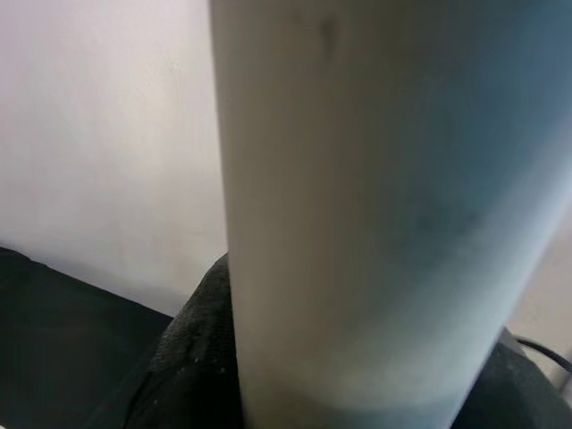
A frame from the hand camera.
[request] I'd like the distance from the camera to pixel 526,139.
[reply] 45mm
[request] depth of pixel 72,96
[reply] 362mm
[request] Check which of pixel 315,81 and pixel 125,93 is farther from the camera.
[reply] pixel 125,93
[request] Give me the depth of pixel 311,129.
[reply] 44mm
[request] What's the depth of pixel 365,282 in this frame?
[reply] 48mm
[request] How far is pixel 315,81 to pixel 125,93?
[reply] 365mm
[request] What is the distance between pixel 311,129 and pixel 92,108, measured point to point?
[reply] 391mm
